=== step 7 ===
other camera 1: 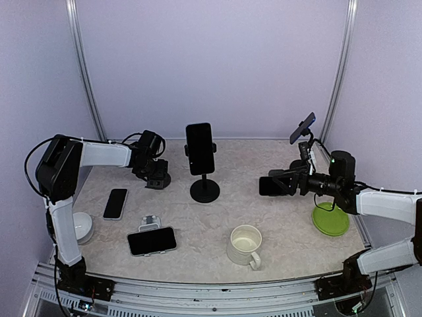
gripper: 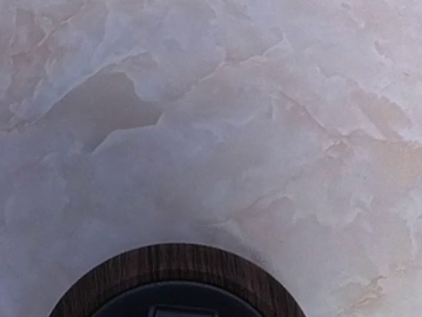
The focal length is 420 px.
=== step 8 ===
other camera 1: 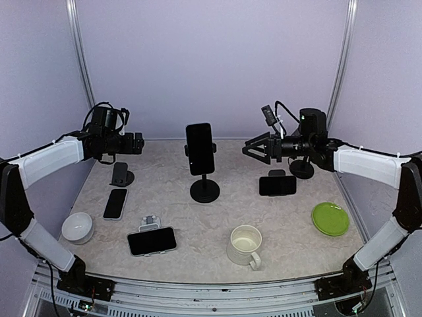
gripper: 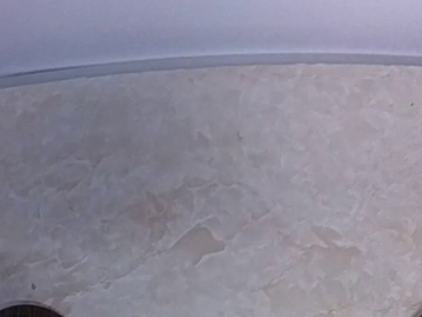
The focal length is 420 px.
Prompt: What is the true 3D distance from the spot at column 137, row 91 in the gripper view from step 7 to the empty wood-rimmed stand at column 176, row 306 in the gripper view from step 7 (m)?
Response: 0.080 m

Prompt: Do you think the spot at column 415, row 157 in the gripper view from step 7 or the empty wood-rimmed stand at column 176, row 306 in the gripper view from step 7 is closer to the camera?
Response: The empty wood-rimmed stand at column 176, row 306 in the gripper view from step 7

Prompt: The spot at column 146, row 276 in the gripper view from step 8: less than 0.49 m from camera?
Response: Yep

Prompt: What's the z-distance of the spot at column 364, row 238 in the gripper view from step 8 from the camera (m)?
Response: 0.350 m

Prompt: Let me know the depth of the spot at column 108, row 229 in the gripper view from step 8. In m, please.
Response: 0.325 m

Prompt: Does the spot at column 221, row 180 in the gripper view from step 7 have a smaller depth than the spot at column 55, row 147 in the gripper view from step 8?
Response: Yep

